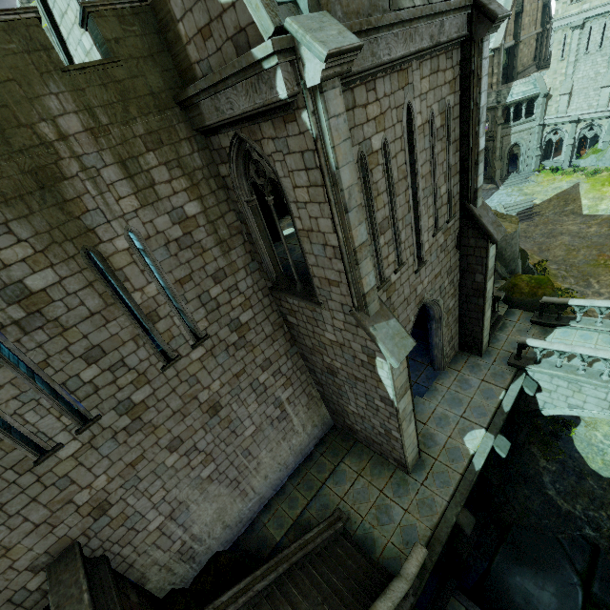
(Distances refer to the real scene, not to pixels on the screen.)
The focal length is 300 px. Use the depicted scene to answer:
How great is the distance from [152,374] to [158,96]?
6725mm

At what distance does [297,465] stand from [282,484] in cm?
90

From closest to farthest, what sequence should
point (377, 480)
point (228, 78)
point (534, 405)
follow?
point (228, 78) < point (377, 480) < point (534, 405)

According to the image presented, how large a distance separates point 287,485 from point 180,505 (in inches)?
166

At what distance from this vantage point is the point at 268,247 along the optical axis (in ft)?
29.8

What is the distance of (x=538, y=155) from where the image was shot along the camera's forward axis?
125 ft

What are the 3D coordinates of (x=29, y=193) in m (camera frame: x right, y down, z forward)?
(-5.20, -2.11, 5.75)

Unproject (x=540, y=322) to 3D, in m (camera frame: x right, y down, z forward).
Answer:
(11.34, 0.85, 14.66)

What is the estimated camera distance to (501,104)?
35.5 metres

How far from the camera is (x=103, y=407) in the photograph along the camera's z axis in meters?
7.59

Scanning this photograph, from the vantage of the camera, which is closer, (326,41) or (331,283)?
(326,41)

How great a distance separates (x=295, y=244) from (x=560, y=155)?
45998mm

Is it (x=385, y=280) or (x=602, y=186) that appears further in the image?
(x=602, y=186)

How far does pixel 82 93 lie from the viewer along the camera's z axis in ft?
19.5

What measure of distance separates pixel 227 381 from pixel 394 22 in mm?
9866

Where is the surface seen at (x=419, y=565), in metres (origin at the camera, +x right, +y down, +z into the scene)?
(3.07, 6.96, 8.14)

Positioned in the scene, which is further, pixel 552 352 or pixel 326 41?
pixel 552 352

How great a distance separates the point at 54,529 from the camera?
24.0 ft

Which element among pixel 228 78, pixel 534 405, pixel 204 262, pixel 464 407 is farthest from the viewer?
pixel 534 405

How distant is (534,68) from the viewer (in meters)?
41.0

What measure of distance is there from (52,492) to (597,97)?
52.4 m

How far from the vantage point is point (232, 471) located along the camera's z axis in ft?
34.2

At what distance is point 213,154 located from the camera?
26.1 ft
